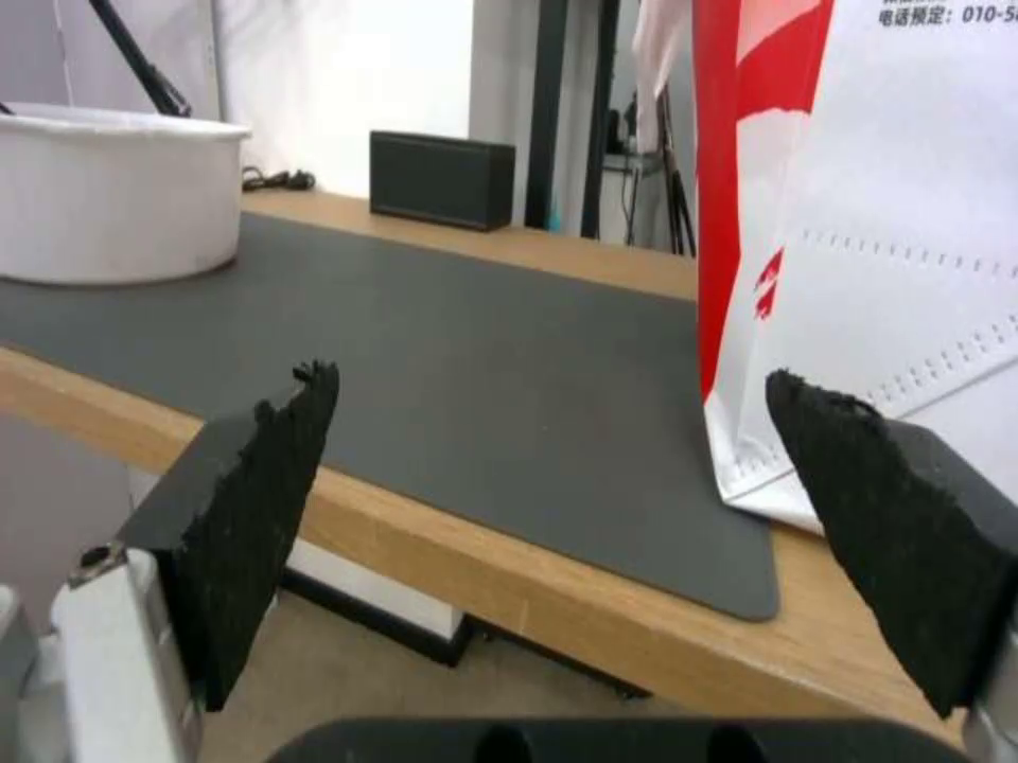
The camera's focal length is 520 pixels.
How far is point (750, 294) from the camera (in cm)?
23.5
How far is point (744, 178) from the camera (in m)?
0.23
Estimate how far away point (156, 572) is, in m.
0.07
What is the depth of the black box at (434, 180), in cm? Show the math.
Actual span: about 22.4 cm
Edge pixels: (370, 173), (512, 189)
Span in the image = sqrt((512 - 370)^2 + (189 - 173)^2) = 143 px
Distance = focal length * actual span / span in the image = 520 * 22.4 / 143 = 81.5 cm
